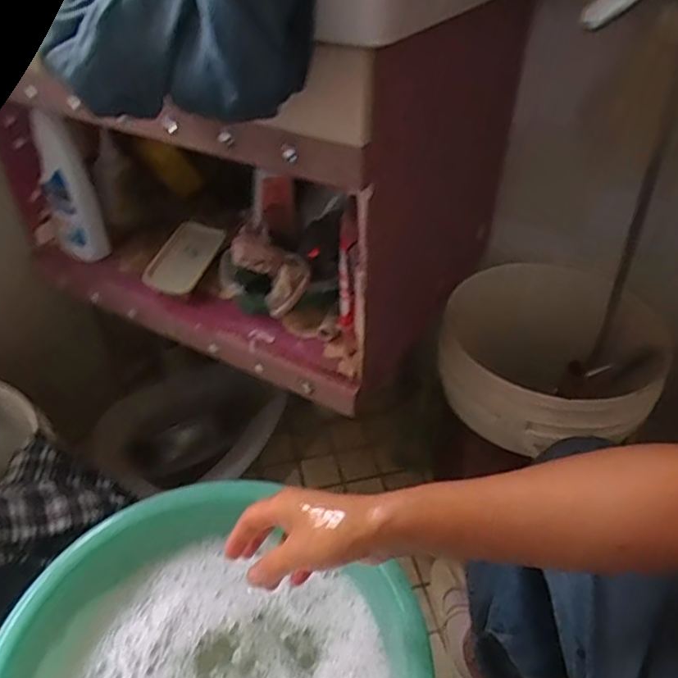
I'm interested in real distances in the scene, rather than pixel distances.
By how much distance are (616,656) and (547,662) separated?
97 millimetres

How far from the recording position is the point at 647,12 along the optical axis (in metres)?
0.61

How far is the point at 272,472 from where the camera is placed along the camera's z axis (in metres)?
1.14

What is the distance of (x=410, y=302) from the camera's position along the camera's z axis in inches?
39.96

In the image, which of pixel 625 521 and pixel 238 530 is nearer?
pixel 625 521

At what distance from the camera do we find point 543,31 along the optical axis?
68.7 centimetres

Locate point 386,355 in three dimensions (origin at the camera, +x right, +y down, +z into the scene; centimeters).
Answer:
(9.0, 3.1, 110.7)

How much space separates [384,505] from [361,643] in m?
0.23

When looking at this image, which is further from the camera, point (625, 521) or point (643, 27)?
point (643, 27)

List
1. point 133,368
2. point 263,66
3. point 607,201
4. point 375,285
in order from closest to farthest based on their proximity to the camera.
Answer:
1. point 263,66
2. point 607,201
3. point 375,285
4. point 133,368

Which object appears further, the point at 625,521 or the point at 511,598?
the point at 511,598

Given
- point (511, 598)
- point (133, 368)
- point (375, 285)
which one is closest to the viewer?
point (511, 598)

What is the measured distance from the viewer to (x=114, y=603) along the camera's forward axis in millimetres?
573

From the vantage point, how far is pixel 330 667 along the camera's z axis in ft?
1.74

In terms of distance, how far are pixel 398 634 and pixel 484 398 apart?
33.3cm

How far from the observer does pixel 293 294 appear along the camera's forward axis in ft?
2.27

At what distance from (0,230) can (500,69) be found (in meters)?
0.94

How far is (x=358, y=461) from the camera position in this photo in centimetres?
105.8

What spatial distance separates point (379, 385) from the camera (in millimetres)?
1168

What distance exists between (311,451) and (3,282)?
69.4cm

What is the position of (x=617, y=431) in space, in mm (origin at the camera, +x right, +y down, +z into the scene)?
(347, 115, 730)

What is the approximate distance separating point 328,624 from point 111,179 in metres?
0.72

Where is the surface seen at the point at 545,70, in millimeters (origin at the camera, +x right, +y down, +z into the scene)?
(262, -341, 740)
